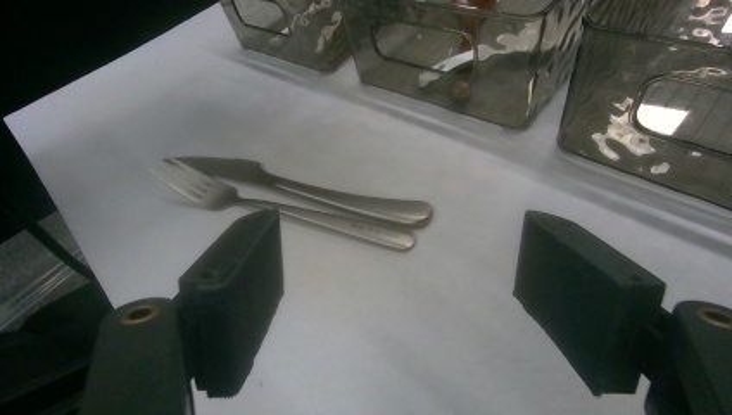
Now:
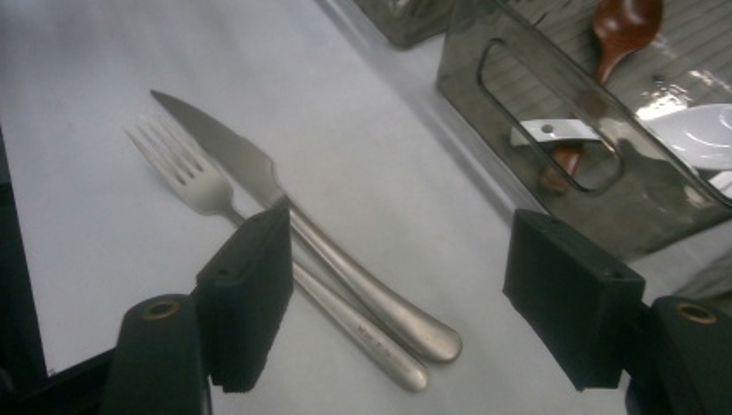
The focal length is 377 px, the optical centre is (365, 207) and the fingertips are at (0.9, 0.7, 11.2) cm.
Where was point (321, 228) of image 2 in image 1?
[306, 184]
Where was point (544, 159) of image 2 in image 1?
[449, 85]
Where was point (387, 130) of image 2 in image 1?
[335, 117]
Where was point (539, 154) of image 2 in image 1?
[445, 83]
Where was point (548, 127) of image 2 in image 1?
[442, 65]
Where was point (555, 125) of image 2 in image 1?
[446, 62]
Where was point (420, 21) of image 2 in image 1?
[336, 51]
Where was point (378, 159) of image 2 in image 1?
[335, 134]
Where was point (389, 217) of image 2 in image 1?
[353, 160]
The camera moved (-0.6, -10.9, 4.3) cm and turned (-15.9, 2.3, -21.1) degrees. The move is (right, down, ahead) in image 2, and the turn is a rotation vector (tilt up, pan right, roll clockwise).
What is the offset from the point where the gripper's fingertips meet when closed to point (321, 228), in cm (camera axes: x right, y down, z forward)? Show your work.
Same point in image 1: (306, 184)
Lens distortion: small
Without the rotation = (306, 184) rotated by (15.9, -2.3, 21.1) degrees = (319, 51)
Shift in y = 51 - 228 = -177 px
Pixels from centre = 51 - 207 = -156 px
Depth = (focal length * move down - pixels from centre * move ahead) / shift = (377 * (-10.9) - (-156) * 4.3) / (-177) = (-4109.3 - (-670.8)) / (-177) = -3438.5 / (-177) = 19.4 cm
Right of the camera = (x - centre x) * depth / focal length = (321 - 365) * 19.4 / 377 = -2.3 cm
Down from the camera = (y - centre y) * depth / focal length = (228 - 207) * 19.4 / 377 = 1.1 cm
From the fingertips = (right, down, depth) - fingertips = (-2.3, 1.1, 19.4) - (0.9, 0.7, 11.2) = (-3.2, 0.4, 8.2) cm
Between the fingers? no
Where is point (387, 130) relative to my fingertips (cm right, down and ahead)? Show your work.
Same point in image 1: (335, 117)
Lens distortion: small
Without the rotation = (335, 117) rotated by (15.9, -2.3, 21.1) degrees = (375, -11)
Shift in y = -11 - 130 = -141 px
Pixels from centre = -11 - 207 = -218 px
Depth = (focal length * move down - pixels from centre * move ahead) / shift = (377 * (-10.9) - (-218) * 4.3) / (-141) = (-4109.3 - (-937.4)) / (-141) = -3171.9 / (-141) = 22.5 cm
Right of the camera = (x - centre x) * depth / focal length = (387 - 365) * 22.5 / 377 = 1.3 cm
Down from the camera = (y - centre y) * depth / focal length = (130 - 207) * 22.5 / 377 = -4.6 cm
From the fingertips = (right, down, depth) - fingertips = (1.3, -4.6, 22.5) - (0.9, 0.7, 11.2) = (0.4, -5.3, 11.3) cm
Between the fingers? no
